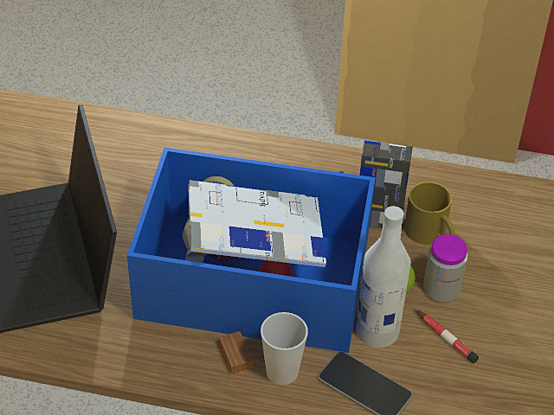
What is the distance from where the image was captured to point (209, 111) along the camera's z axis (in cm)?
386.9

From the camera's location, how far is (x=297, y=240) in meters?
2.087

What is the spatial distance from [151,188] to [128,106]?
5.897 feet

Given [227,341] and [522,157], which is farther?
[522,157]

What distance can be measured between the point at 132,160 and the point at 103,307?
37.9cm

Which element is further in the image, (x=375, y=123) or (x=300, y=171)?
(x=375, y=123)

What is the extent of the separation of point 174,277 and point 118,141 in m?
0.498

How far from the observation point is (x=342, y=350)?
2.099 m

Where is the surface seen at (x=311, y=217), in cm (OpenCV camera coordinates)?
(6.0, 1.7, 213.5)

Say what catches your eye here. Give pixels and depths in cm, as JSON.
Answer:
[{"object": "bottle", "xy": [383, 284], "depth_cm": 198.7}, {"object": "block", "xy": [235, 352], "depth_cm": 207.1}]

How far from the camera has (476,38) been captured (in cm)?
343.2

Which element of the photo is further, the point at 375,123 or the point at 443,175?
the point at 375,123

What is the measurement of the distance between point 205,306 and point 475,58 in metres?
1.673

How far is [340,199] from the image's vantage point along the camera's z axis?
219.5 centimetres

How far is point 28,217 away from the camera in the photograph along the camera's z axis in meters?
2.279

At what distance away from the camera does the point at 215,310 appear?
2081 millimetres

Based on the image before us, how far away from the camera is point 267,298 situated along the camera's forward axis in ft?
6.667

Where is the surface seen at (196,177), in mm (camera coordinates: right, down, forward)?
(-147, -54, 2221)
